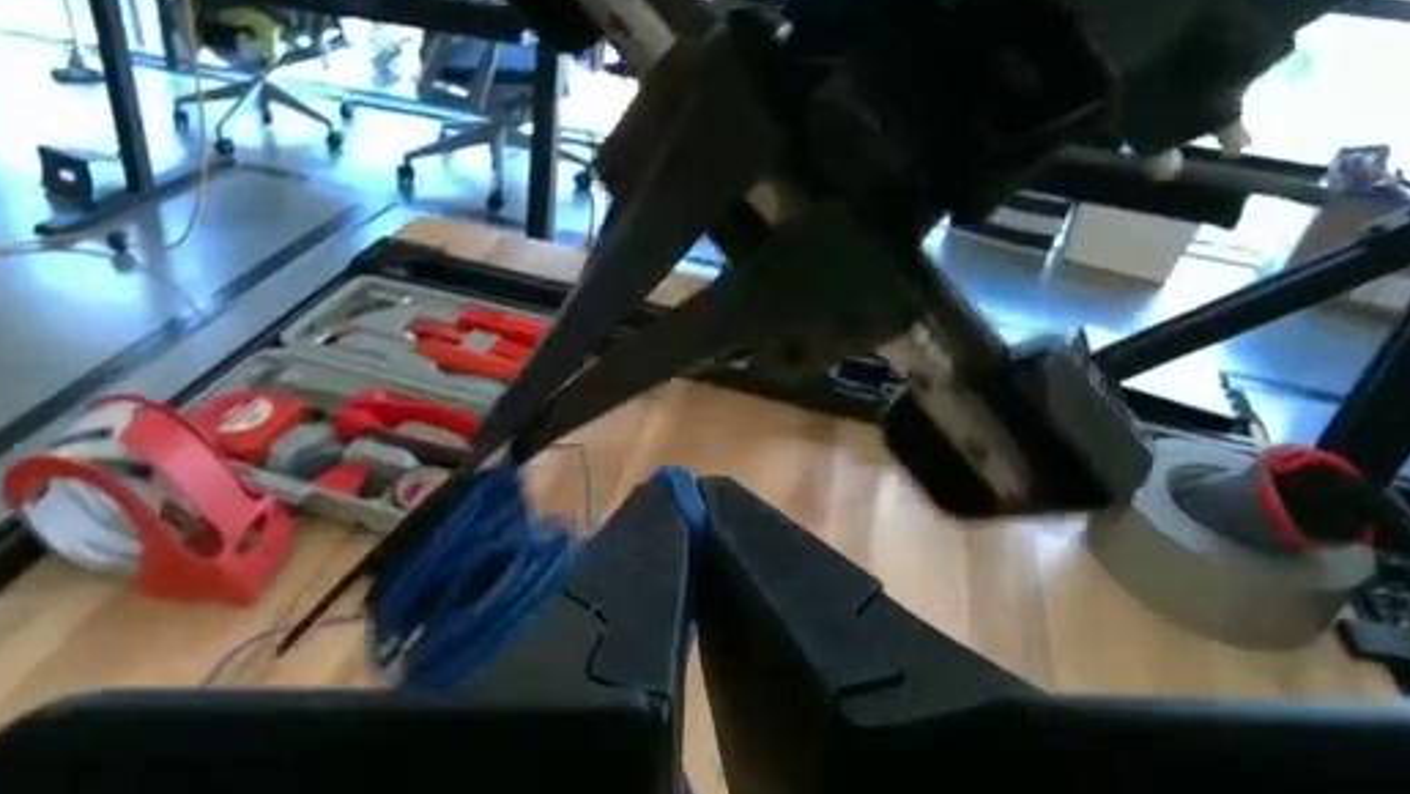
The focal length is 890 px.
**Question:** Which side of the red tape dispenser, right or left from the camera's view, can a gripper come in from sideways with no risk of bumping the spool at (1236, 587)?
**Answer:** left

**Question:** Always grabbing the rightmost remaining item in view, which of the spool or the red tape dispenser gets picked second?
**Answer:** the red tape dispenser

